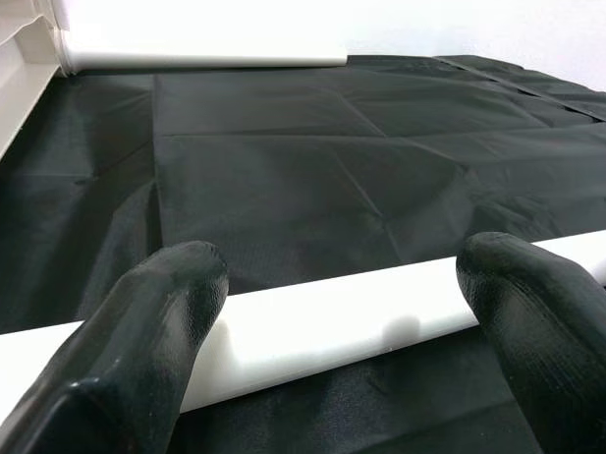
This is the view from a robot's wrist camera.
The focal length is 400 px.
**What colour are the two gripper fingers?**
The gripper fingers are black.

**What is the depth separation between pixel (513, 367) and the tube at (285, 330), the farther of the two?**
58 mm

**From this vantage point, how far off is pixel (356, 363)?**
154 mm

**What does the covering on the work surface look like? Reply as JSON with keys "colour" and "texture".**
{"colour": "black", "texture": "creased sheet"}

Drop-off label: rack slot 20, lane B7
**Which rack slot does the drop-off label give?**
The label gives rack slot 20.

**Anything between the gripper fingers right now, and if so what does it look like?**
a long white cylindrical bar, contact unclear

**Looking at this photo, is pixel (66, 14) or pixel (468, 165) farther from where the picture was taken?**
pixel (66, 14)

